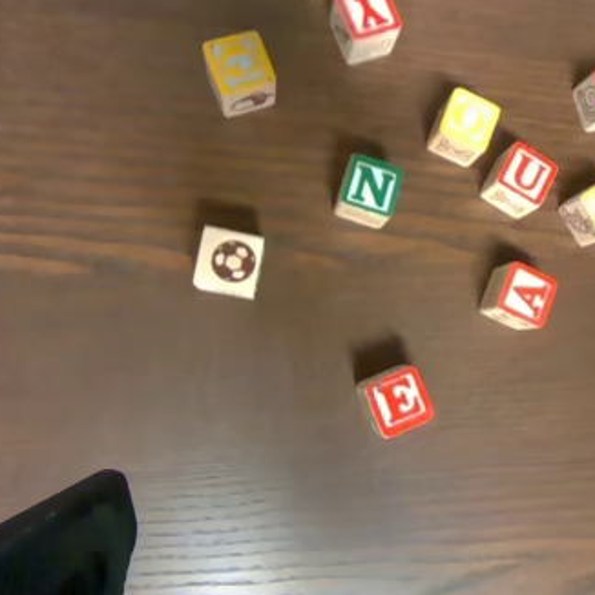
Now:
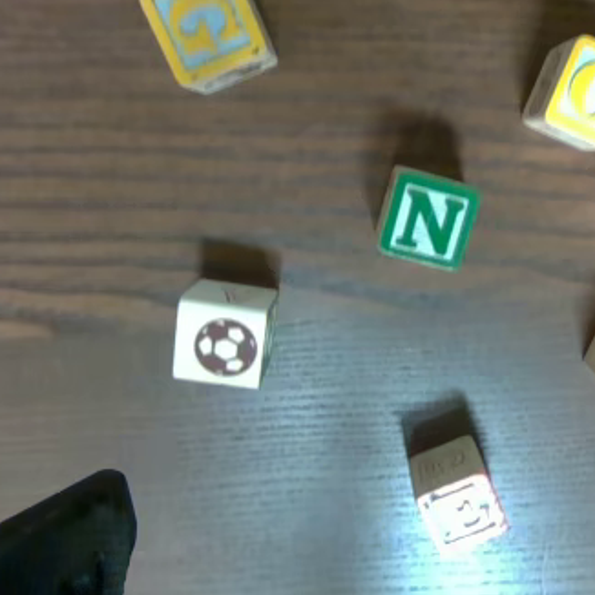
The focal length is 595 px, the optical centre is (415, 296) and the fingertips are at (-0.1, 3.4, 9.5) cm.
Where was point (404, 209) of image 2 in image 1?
[356, 177]
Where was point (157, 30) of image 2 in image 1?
[211, 64]
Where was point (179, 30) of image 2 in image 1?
[225, 65]
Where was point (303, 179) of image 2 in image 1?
[286, 174]
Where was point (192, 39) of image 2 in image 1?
[231, 71]
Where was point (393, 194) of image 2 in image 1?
[349, 168]
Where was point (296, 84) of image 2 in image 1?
[284, 117]
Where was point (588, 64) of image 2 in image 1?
[463, 103]
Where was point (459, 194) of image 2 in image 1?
[390, 170]
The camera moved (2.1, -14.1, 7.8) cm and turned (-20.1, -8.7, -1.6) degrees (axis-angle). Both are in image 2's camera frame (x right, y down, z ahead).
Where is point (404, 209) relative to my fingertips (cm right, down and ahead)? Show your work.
Same point in image 1: (356, 177)
Lens distortion: small
With the camera's turn undone = (356, 177) rotated by (20.1, 8.7, 1.6) degrees = (453, -67)
Parallax in y = -67 - 209 = -276 px
Pixels from centre = -67 - 296 = -363 px
Depth = (focal length * move down - pixels from centre * move ahead) / parallax = (595 * (-14.1) - (-363) * 7.8) / (-276) = (-8389.5 - (-2831.4)) / (-276) = -5558.1 / (-276) = 20.1 cm
Right of the camera = (x - centre x) * depth / focal length = (404 - 415) * 20.1 / 595 = -0.4 cm
Down from the camera = (y - centre y) * depth / focal length = (209 - 296) * 20.1 / 595 = -2.9 cm
Offset = (right, down, depth) - fingertips = (-0.4, -2.9, 20.1) - (-0.1, 3.4, 9.5) = (-0.3, -6.3, 10.6) cm
Would closing now pinch that exact spot? no
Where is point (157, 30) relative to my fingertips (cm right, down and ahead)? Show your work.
Same point in image 1: (211, 64)
Lens distortion: small
With the camera's turn undone = (211, 64) rotated by (20.1, 8.7, 1.6) degrees = (284, -216)
Parallax in y = -216 - 30 = -246 px
Pixels from centre = -216 - 296 = -512 px
Depth = (focal length * move down - pixels from centre * move ahead) / parallax = (595 * (-14.1) - (-512) * 7.8) / (-246) = (-8389.5 - (-3993.6)) / (-246) = -4395.9 / (-246) = 17.9 cm
Right of the camera = (x - centre x) * depth / focal length = (157 - 415) * 17.9 / 595 = -7.8 cm
Down from the camera = (y - centre y) * depth / focal length = (30 - 296) * 17.9 / 595 = -8.0 cm
Offset = (right, down, depth) - fingertips = (-7.8, -8.0, 17.9) - (-0.1, 3.4, 9.5) = (-7.7, -11.4, 8.4) cm
Would closing now pinch that exact spot? no
